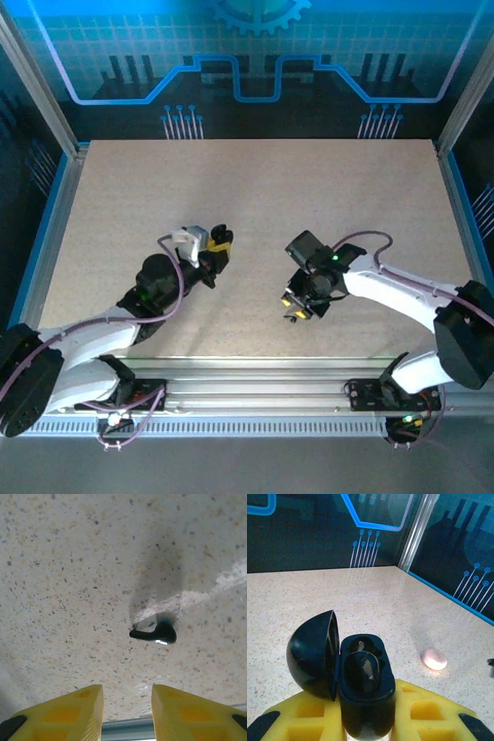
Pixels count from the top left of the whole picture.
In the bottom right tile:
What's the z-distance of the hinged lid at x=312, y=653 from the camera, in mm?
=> 60 mm.
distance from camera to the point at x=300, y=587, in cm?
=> 51.2 cm.
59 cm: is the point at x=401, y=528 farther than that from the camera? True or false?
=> True.
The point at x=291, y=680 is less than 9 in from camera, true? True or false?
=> False.
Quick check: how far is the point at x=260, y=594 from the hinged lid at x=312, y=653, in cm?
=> 45.1 cm.
